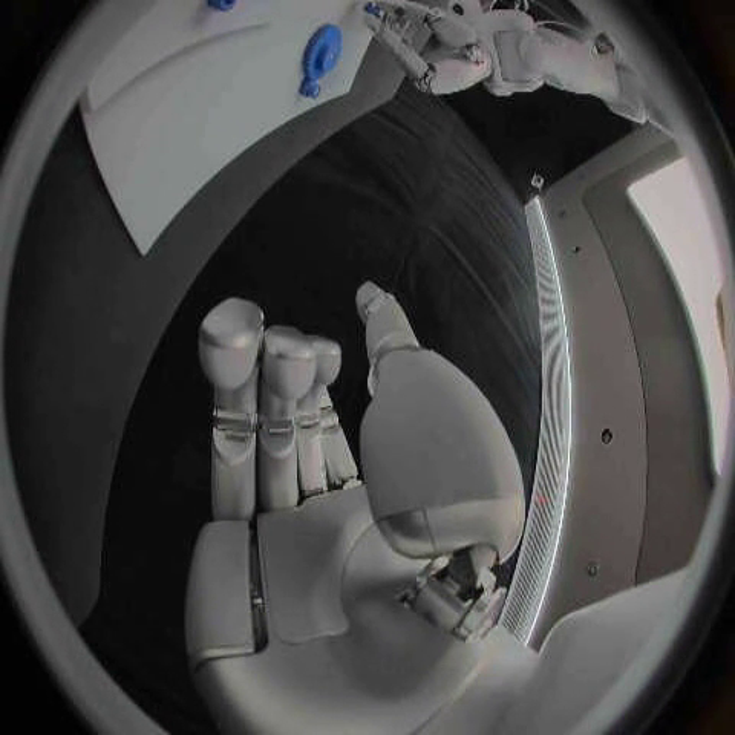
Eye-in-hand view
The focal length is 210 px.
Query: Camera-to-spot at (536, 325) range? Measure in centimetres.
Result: 150.0 centimetres
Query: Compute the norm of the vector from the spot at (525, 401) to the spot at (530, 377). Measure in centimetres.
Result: 20.9 centimetres
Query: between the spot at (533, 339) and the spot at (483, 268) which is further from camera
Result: The spot at (533, 339)
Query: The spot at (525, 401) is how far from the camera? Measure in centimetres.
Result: 116.7 centimetres
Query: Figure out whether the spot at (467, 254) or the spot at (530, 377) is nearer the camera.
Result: The spot at (467, 254)
